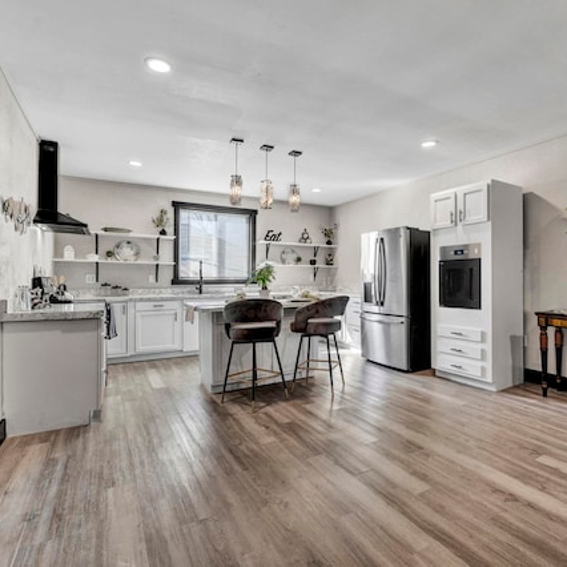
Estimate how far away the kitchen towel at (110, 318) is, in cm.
409.8
